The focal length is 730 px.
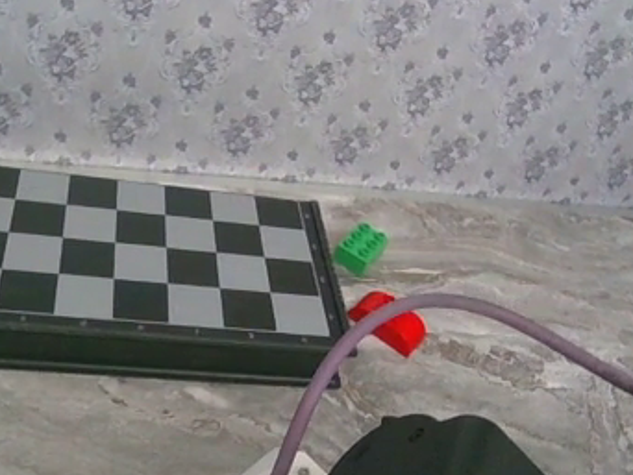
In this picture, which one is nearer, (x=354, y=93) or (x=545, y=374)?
(x=545, y=374)

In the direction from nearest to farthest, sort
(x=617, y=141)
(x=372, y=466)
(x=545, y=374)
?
1. (x=372, y=466)
2. (x=545, y=374)
3. (x=617, y=141)

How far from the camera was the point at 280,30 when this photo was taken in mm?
668

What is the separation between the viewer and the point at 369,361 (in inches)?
23.24

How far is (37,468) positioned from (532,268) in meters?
0.52

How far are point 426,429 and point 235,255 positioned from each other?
340mm

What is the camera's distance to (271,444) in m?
0.50

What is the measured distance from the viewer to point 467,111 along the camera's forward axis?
0.78m

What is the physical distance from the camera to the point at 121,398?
0.49 m

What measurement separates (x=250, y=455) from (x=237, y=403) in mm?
44

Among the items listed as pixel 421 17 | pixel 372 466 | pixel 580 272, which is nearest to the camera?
pixel 372 466

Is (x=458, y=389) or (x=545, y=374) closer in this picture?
(x=458, y=389)

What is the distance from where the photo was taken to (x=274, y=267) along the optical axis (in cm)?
58.3

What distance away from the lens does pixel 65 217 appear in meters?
0.56

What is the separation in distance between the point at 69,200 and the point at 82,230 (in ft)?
0.12

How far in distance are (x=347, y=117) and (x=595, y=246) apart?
308mm

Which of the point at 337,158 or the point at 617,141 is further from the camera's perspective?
the point at 617,141

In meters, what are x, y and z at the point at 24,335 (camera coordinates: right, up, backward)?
(-0.196, -0.065, -0.468)

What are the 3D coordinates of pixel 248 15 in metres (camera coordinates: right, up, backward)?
(-0.060, 0.193, -0.651)

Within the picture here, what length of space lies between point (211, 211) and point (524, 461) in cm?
40.7

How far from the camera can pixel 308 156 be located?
2.512ft

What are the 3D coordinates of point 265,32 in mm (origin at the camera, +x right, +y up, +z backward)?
(-47, 182, -666)

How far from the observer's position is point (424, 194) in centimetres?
81.3
